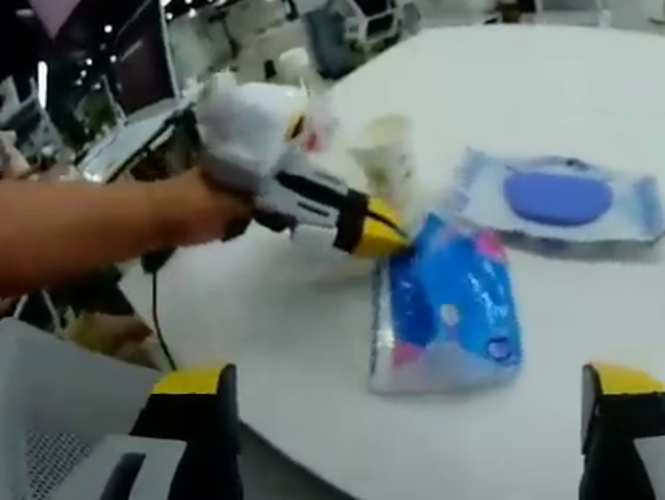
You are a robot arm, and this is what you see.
Q1. Point to the cup.
A1. (383, 155)

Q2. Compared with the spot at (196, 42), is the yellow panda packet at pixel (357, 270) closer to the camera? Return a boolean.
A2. no yellow panda packet in view

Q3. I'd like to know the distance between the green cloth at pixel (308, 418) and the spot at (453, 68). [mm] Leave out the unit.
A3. not in view

Q4. The packet at pixel (561, 200) is how far from the camera, in mm? Leave out the unit.
A4. 256

Q5. depth of the tissue pack at pixel (450, 307)
[mm] Leave out the unit.
A5. 219

